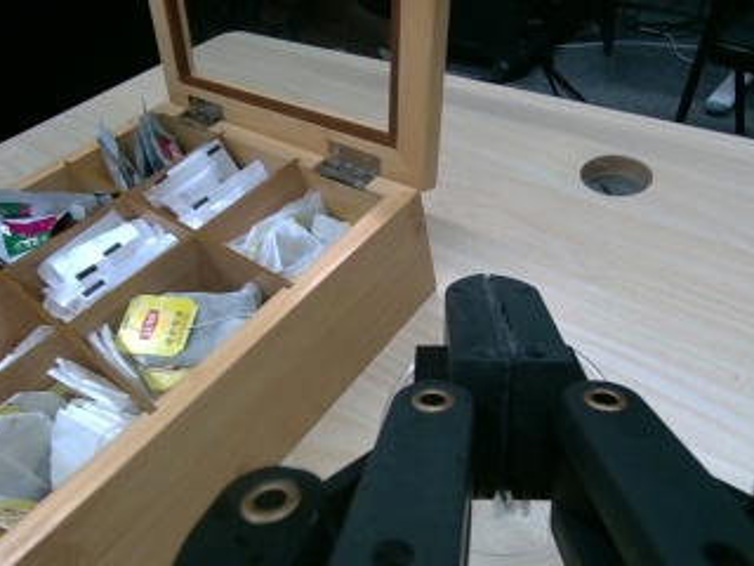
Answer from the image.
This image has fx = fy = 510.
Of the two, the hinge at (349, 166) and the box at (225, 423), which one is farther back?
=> the hinge
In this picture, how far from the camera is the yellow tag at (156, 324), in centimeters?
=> 23.0 centimeters
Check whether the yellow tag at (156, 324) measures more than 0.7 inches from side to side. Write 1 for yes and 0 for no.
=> 1
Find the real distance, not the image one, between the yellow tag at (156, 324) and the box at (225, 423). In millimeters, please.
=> 62 millimeters
